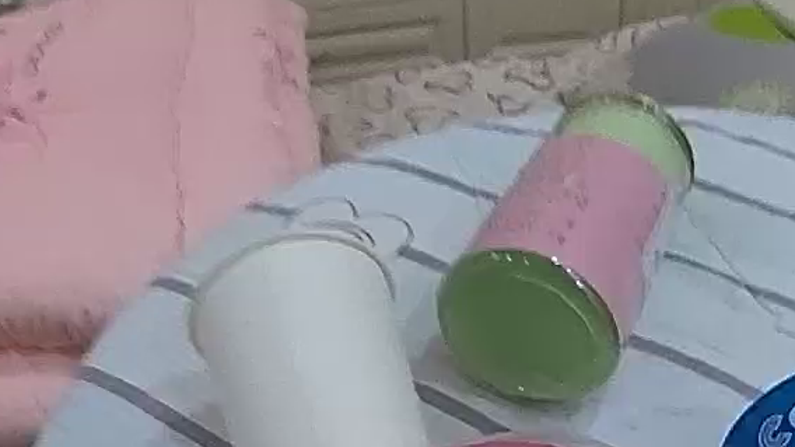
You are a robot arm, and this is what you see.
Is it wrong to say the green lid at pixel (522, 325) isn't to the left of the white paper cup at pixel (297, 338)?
No
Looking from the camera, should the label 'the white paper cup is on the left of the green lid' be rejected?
No
